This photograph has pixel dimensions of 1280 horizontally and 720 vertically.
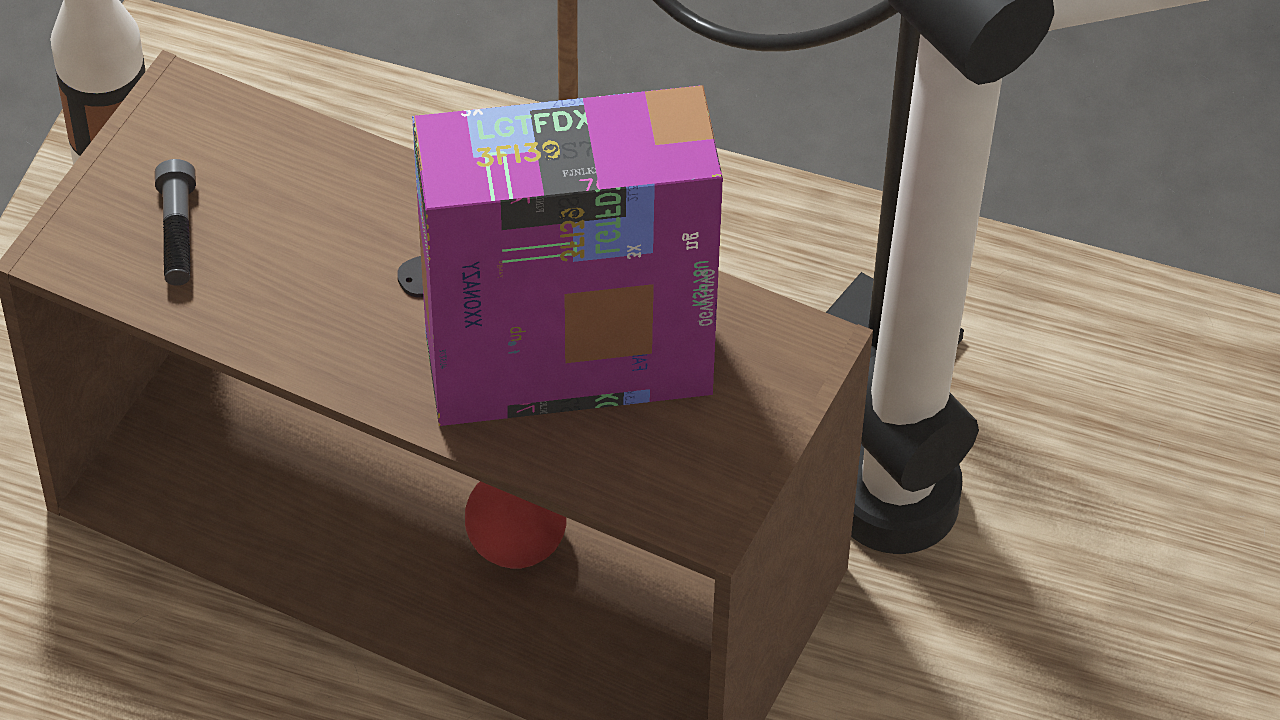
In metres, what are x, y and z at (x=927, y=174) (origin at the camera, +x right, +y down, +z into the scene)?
(0.166, -0.107, 2.022)

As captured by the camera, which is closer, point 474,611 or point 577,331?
point 577,331

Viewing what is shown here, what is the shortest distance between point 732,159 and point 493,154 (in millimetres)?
614

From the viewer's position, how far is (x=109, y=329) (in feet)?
7.450

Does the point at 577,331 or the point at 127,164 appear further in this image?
the point at 127,164

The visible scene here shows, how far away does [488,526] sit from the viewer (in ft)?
7.336

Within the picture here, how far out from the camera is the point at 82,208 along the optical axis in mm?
2133

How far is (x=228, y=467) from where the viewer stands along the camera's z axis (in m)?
2.322

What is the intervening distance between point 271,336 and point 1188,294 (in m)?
0.695

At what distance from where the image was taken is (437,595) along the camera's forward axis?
2264 mm

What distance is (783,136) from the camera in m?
3.682

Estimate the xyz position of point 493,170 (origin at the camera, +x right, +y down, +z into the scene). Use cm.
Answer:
(-7.9, -10.2, 189.5)

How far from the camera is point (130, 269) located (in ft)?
6.908

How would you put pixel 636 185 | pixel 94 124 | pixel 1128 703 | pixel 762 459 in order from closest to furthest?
pixel 636 185 → pixel 762 459 → pixel 1128 703 → pixel 94 124

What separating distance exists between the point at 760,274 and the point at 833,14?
139.1 centimetres

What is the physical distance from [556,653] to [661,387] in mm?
270

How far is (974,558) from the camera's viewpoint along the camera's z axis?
229.7cm
